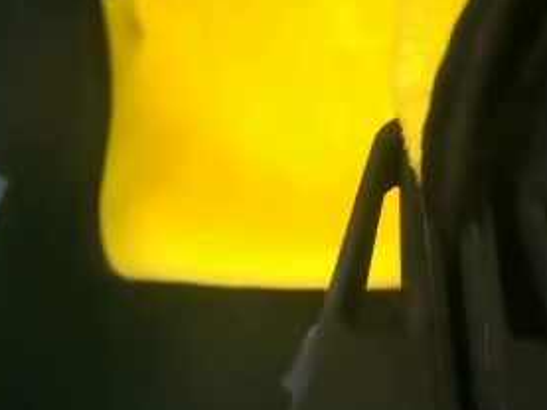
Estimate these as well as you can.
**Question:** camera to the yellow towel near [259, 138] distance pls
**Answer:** 26.6 cm

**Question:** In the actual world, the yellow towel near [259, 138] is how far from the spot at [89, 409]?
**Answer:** 14.7 cm

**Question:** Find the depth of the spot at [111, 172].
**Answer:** 30.6 cm

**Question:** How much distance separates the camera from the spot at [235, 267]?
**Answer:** 26.5 cm

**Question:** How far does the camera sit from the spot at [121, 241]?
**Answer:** 30.0 cm

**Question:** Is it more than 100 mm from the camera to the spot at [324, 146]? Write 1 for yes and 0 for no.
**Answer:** 1

